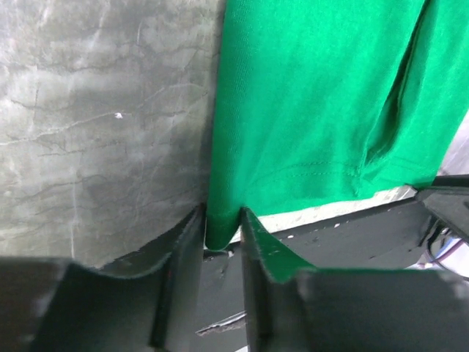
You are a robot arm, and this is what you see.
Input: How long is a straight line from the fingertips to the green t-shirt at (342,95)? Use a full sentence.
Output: The Euclidean distance from the gripper fingertips to the green t-shirt is 9.5 cm.
